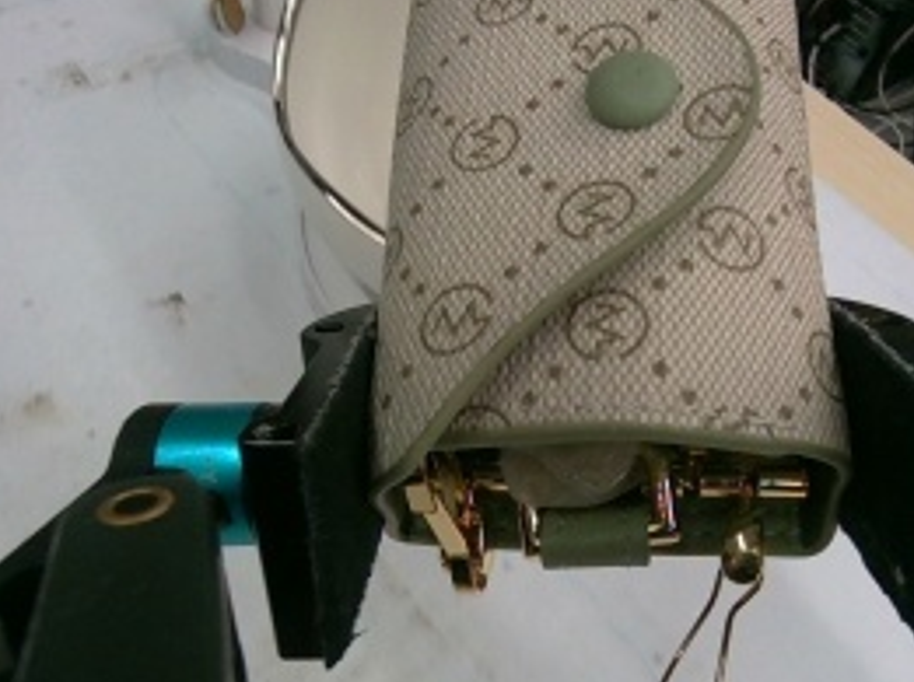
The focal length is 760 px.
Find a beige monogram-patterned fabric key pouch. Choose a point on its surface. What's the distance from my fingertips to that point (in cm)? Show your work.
Where the fingertips would meet: pixel (602, 442), depth: about 11.2 cm
Beige monogram-patterned fabric key pouch: pixel (607, 403), depth: about 8.4 cm
Forward = object depth - fingertip depth = 8.4 - 11.2 = -2.8 cm
Right of the fingertips: about -0.2 cm
Down from the fingertips: about -0.6 cm
Straight-line distance = sqrt(forward^2 + right^2 + down^2) = sqrt((-2.8)^2 + (-0.2)^2 + (-0.6)^2) = 2.9 cm
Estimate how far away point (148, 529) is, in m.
0.067
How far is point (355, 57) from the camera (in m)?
0.231
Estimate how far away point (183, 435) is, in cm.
8.3
